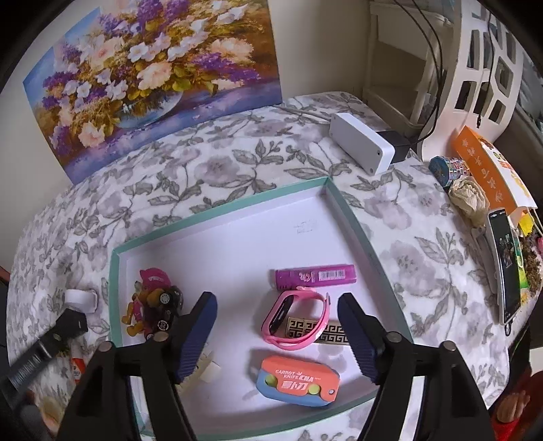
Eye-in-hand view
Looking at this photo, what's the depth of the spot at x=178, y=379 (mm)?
57 millimeters
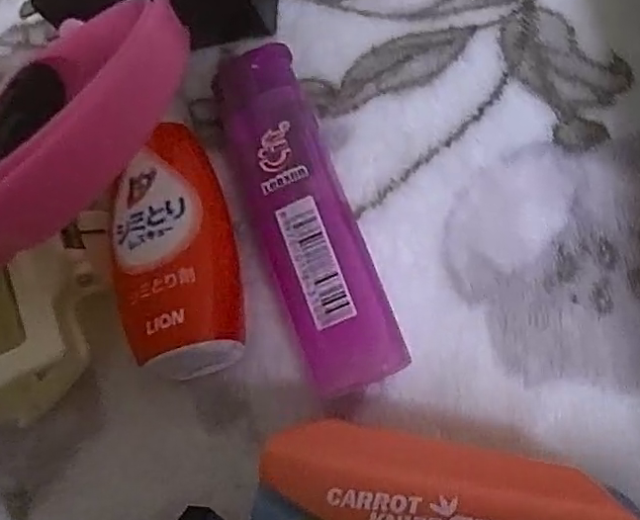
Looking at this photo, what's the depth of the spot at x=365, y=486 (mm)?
91 millimeters
